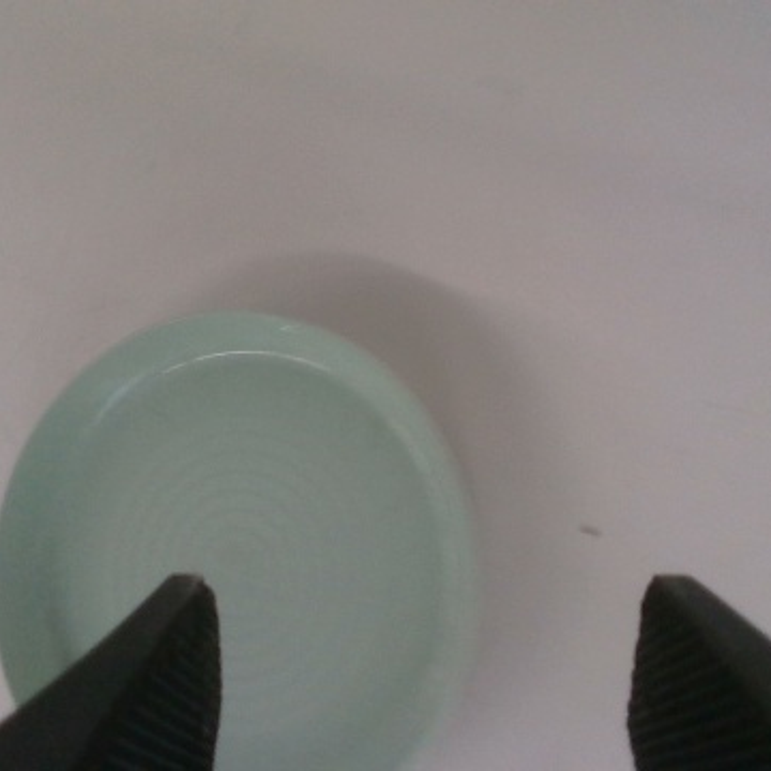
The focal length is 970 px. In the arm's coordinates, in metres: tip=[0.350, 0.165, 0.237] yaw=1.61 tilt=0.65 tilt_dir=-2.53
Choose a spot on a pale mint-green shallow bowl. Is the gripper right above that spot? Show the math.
Pale mint-green shallow bowl: at (234, 461)
Where the gripper would land: (650, 591)
Gap right in the image ≈ -0.151 m
Gap up in the image ≈ 0.047 m
Image right, in the arm's axes = (cos(yaw), sin(yaw)) = (cos(1.61), sin(1.61)) = (-0.039, 0.999)
Image up, in the arm's axes = (-sin(yaw), cos(yaw)) = (-0.999, -0.039)
Move = gap right · image right + gap up · image up = -0.151 · (-0.039, 0.999) + 0.047 · (-0.999, -0.039) = (-0.041, -0.153) m
New position = tip + move = (0.350, 0.165) + (-0.041, -0.153) = (0.309, 0.012) m
Length of the move = √((-0.041)² + (-0.153)²) = 0.158 m
Lined up (within 0.02 m)? 0.158 ≥ 0.02, so no
